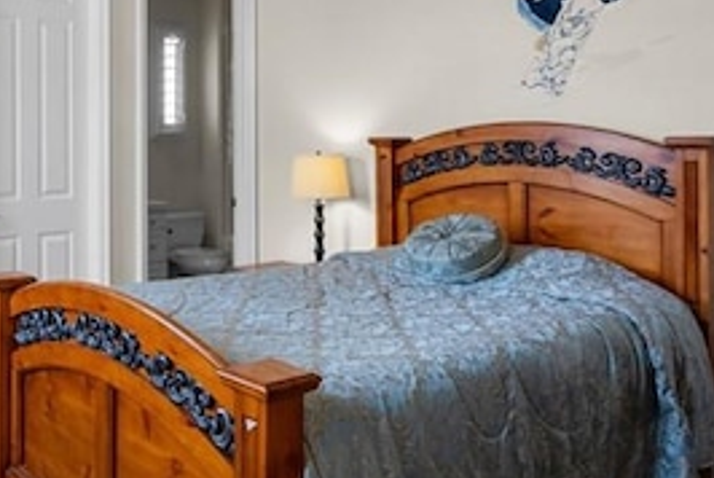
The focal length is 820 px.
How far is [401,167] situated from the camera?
400cm

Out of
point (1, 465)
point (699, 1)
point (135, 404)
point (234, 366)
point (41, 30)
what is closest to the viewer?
point (234, 366)

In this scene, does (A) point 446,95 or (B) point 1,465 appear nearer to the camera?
(B) point 1,465

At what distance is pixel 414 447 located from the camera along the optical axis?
1980 millimetres

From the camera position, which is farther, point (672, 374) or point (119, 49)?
point (119, 49)

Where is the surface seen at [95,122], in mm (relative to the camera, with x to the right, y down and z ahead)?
(-1349, -595, 4014)

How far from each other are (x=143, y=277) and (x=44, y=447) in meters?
1.94

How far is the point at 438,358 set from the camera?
2.20 meters

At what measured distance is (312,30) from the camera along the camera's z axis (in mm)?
4419

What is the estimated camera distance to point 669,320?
293 centimetres

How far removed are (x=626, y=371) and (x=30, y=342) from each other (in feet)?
5.97

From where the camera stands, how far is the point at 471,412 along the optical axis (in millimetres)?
2143

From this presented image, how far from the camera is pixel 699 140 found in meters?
3.08

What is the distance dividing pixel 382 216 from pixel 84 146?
1554 millimetres

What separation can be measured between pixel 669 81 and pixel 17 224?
9.50 ft

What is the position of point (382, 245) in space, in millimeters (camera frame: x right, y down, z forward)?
(94, 21, 4035)

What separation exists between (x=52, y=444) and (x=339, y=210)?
7.39 ft

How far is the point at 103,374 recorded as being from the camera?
86.4 inches

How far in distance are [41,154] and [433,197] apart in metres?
1.92

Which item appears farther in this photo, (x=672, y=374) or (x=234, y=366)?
(x=672, y=374)

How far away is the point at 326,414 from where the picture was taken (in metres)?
1.82

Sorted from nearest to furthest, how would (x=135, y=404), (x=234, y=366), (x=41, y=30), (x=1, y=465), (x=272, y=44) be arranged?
(x=234, y=366)
(x=135, y=404)
(x=1, y=465)
(x=41, y=30)
(x=272, y=44)

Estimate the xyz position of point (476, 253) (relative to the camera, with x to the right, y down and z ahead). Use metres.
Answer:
(0.40, 0.04, 3.14)
